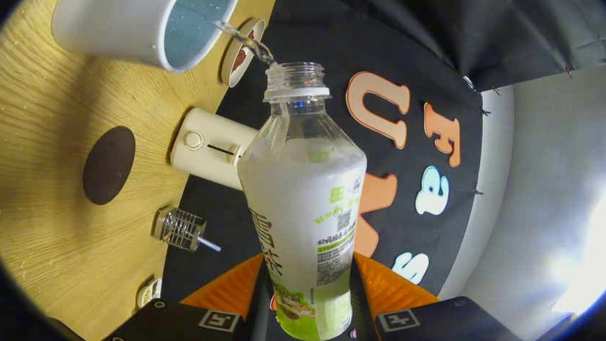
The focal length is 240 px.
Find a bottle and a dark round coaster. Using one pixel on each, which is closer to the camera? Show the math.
Bottle: at (303, 161), depth ≈ 8.3 cm
Dark round coaster: at (111, 158), depth ≈ 17.6 cm
Compare the depths: 8.3 < 17.6
Answer: bottle
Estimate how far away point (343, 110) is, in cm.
66.6
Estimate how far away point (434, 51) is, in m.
0.879
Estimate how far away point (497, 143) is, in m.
1.229
